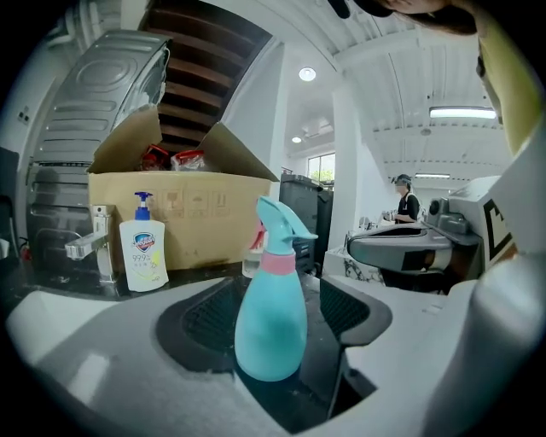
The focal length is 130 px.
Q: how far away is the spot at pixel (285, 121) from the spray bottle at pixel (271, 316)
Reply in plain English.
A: Roughly 971 millimetres in a straight line.
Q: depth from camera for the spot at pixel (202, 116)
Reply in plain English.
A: About 1298 millimetres.
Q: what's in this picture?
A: A fisheye view of a teal spray bottle on a dark surface, with a pump soap bottle, a faucet and an open cardboard box behind it and a person in dark clothes in the background.
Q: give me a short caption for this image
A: Spray bottle near a sink
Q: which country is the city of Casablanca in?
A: Morocco
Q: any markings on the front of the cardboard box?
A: Yes, there's a row of faint printed square symbols on it.
